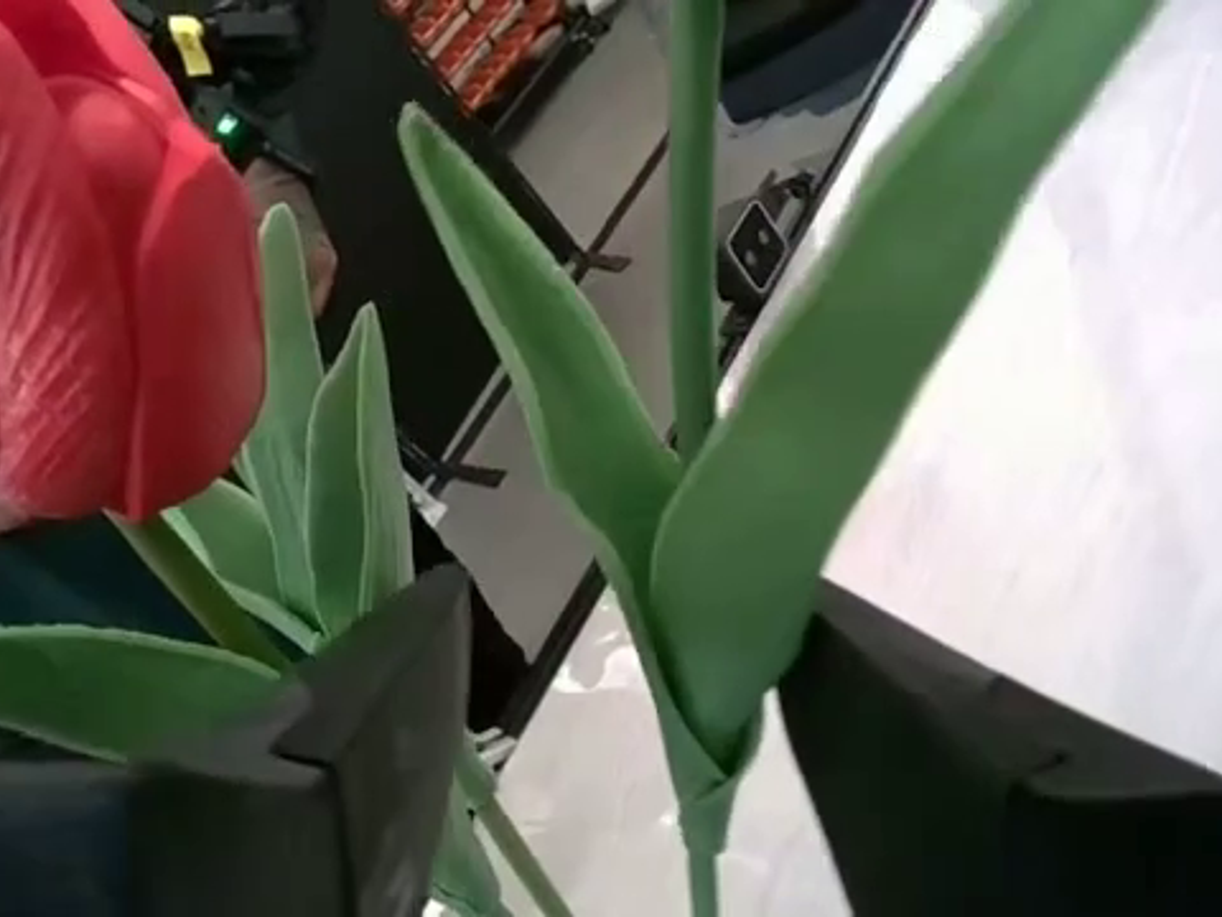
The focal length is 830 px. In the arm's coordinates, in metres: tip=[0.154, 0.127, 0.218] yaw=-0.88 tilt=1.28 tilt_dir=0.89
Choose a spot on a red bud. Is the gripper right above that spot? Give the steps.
Red bud: pixel (24, 255)
Where the gripper would land: (625, 606)
Error right in the image ≈ -0.008 m
Error up in the image ≈ -0.017 m (measured parallel to the ground, though from here the point appears above the landing spot)
Image right, in the arm's axes = (cos(yaw), sin(yaw)) = (cos(-0.88), sin(-0.88)) = (0.637, -0.771)
Image up, in the arm's axes = (-sin(yaw), cos(yaw)) = (0.771, 0.637)
Move = error right × image right + error up × image up = -0.008 × (0.637, -0.771) + (-0.017) × (0.771, 0.637) = (-0.018, -0.005) m
Goal = tip + move = (0.154, 0.127) + (-0.018, -0.005) = (0.136, 0.122) m
Length of the move = √((-0.018)² + (-0.005)²) = 0.019 m
Lined up (within 0.02 m)? 0.019 < 0.02, so yes
